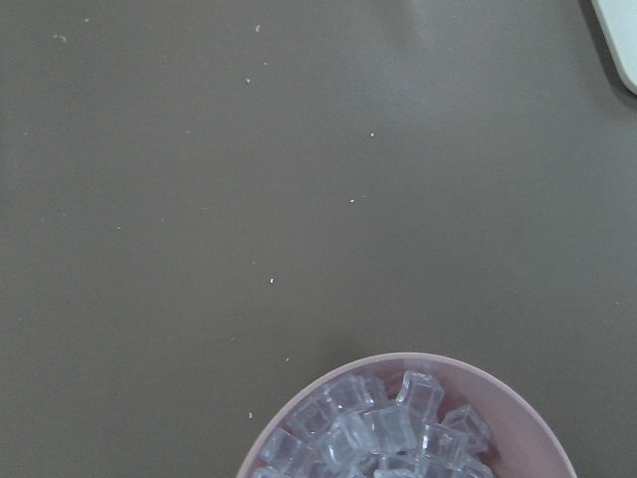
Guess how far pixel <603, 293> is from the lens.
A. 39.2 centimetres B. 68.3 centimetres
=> A
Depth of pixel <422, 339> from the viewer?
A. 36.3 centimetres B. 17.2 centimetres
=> A
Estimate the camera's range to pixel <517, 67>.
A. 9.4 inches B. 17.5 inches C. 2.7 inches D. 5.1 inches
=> B
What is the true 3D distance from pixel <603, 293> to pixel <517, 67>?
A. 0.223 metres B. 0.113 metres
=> A
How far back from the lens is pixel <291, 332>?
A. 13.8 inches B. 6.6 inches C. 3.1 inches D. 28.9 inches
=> A
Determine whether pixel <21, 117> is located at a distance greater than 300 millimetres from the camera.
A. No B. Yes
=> B
